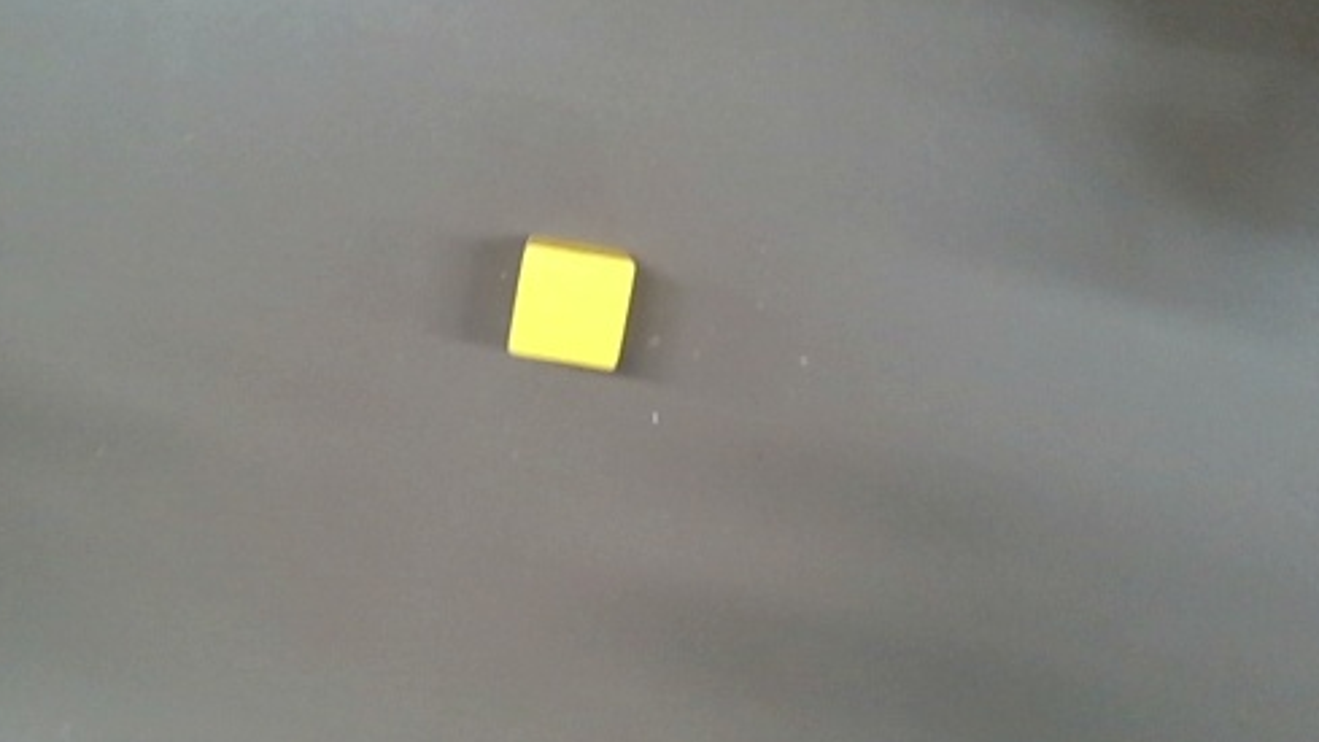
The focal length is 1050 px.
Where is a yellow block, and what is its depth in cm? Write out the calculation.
Pixel: (575, 284)
Edges: (562, 361), (582, 244)
Size in pixels = sqrt((582 - 562)**2 + (361 - 244)**2) = 119 px
Actual size ~ 5.5 cm
Distance = focal length * actual size / size in pixels = 1050 * 5.5 / 119 = 48.5 cm
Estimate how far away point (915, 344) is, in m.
0.51
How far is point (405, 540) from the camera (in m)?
0.55
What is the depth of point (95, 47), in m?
0.50
